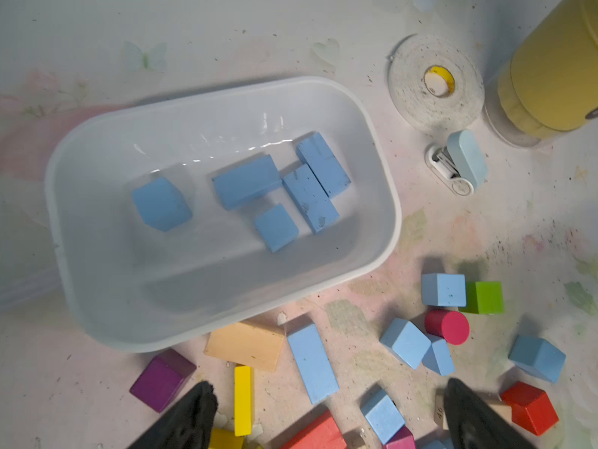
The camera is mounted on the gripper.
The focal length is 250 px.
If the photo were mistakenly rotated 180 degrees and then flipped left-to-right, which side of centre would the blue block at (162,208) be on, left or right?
Left.
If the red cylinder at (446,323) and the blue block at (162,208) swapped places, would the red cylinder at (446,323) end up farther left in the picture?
Yes.
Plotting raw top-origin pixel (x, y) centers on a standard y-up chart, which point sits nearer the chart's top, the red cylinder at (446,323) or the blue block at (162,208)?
The red cylinder.
